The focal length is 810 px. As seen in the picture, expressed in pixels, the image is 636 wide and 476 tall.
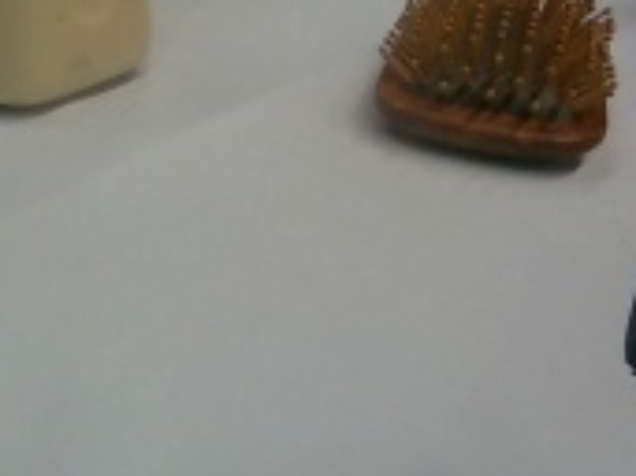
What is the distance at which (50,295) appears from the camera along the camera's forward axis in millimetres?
222

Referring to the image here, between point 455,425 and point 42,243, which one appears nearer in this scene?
point 455,425

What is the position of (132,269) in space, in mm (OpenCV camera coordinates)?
(-55, 10, 236)

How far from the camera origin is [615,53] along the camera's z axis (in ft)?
1.329

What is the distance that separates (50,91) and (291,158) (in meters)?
0.097

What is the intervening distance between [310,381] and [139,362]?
0.044 metres

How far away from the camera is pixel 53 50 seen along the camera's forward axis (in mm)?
290

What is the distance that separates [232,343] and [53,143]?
4.78 inches

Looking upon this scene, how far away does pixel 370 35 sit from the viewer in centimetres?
40.1

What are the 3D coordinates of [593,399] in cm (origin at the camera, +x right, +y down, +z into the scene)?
(6.6, 3.9, 22.0)

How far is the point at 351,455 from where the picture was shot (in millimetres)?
194

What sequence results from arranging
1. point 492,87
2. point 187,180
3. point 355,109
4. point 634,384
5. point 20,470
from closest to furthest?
point 20,470 → point 634,384 → point 187,180 → point 492,87 → point 355,109

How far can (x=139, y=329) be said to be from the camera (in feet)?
0.710

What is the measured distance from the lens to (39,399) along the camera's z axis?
0.192 metres

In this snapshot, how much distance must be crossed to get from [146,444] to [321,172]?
0.133m

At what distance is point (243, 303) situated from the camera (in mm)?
231

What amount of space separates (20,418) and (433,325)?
11.3 centimetres

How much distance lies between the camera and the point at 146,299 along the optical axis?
0.744 ft

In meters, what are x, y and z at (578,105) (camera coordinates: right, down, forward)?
(0.091, -0.048, 0.309)

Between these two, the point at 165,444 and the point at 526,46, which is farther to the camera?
the point at 526,46

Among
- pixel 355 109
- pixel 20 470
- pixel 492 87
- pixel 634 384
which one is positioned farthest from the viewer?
pixel 355 109

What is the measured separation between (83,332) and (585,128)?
0.193 m

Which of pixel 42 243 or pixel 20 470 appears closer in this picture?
pixel 20 470
